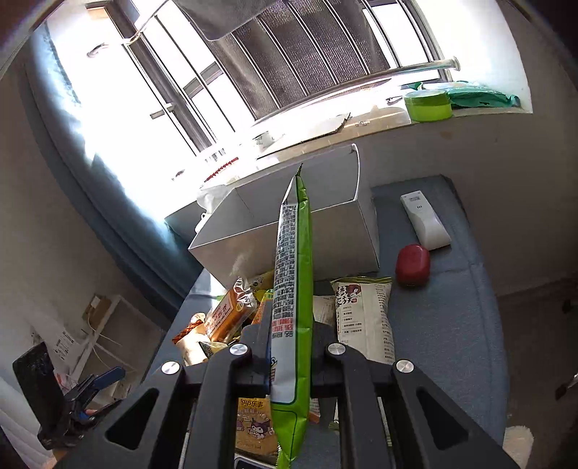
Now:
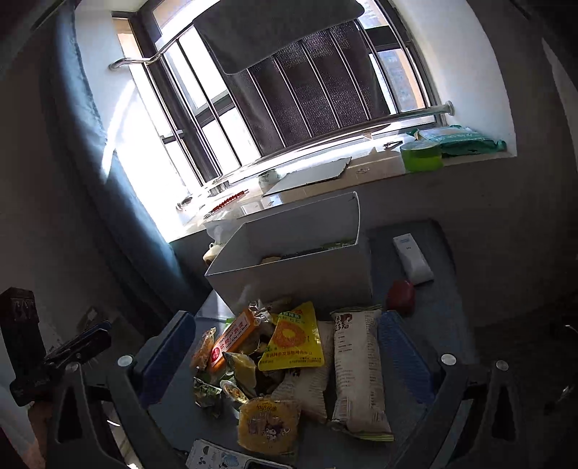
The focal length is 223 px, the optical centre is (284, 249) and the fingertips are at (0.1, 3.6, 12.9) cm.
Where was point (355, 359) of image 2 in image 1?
[367, 343]
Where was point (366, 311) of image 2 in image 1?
[377, 283]
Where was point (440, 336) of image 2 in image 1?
[461, 312]
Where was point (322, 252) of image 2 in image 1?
[318, 210]
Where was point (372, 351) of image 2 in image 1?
[388, 334]
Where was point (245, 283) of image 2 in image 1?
[237, 252]
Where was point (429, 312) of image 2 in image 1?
[447, 283]
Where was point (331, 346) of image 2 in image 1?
[332, 326]
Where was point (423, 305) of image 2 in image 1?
[440, 274]
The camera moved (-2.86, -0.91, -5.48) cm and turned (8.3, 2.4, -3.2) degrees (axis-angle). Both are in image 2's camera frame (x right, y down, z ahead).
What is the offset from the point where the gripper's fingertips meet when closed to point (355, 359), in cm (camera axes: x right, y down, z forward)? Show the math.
In image 1: (367, 343)
Lens distortion: too large to triangulate
Depth ≈ 22.8 cm
Right of the camera ≈ 8.3 cm
Down from the camera ≈ 12.9 cm
Offset = (right, down, depth) - fingertips = (8.3, 12.9, 22.8) - (0.1, 3.6, 12.9) = (8.2, 9.3, 9.9) cm
Is that point where the fingertips would close? no
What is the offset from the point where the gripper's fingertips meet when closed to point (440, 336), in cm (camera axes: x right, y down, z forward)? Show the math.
In image 1: (461, 312)
Lens distortion: too large to triangulate
Depth ≈ 23.3 cm
Right of the camera ≈ 21.4 cm
Down from the camera ≈ 11.9 cm
Offset = (right, down, depth) - fingertips = (21.4, 11.9, 23.3) - (0.1, 3.6, 12.9) = (21.3, 8.3, 10.4) cm
Is that point where the fingertips would close? no
